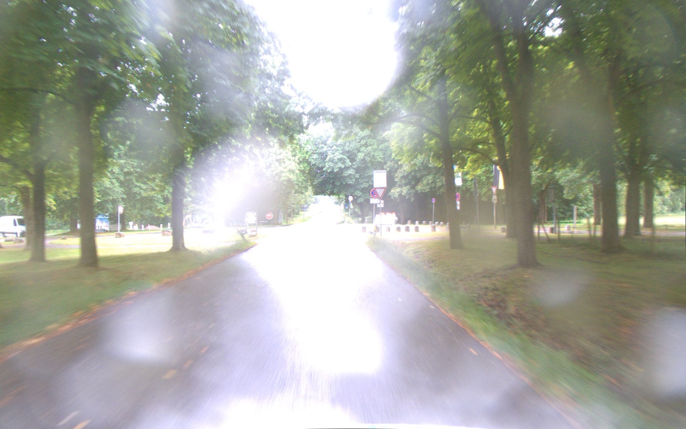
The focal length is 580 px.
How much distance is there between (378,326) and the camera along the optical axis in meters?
7.96

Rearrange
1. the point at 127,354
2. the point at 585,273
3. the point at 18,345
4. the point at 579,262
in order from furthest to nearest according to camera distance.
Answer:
the point at 579,262
the point at 585,273
the point at 18,345
the point at 127,354

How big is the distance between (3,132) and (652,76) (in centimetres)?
2483

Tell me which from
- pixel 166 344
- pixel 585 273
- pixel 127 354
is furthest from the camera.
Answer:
pixel 585 273

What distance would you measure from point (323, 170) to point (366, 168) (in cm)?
608

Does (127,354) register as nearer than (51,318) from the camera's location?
Yes

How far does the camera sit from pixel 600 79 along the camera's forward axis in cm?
2369

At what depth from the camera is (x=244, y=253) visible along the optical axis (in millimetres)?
21992

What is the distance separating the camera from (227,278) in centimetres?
1362

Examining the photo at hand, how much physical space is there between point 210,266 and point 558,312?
10.3 m

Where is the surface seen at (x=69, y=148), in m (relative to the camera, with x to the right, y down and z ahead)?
(-11.38, -2.43, 23.50)

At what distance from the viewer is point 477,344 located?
688cm

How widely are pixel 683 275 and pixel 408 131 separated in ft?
63.2

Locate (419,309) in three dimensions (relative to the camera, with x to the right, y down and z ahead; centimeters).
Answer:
(117, 154, 953)

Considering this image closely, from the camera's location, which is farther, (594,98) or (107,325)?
(594,98)

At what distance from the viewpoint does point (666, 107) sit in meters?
21.5

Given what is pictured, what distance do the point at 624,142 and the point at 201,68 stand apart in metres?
22.7

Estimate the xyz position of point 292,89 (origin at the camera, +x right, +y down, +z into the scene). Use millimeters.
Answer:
(-2573, -5356, 26618)

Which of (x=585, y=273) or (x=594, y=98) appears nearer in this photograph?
(x=585, y=273)

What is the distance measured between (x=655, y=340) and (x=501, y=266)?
9.69 meters

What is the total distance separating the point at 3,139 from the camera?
17.7m

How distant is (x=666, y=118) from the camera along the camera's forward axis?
71.9 feet

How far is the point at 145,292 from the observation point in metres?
11.8
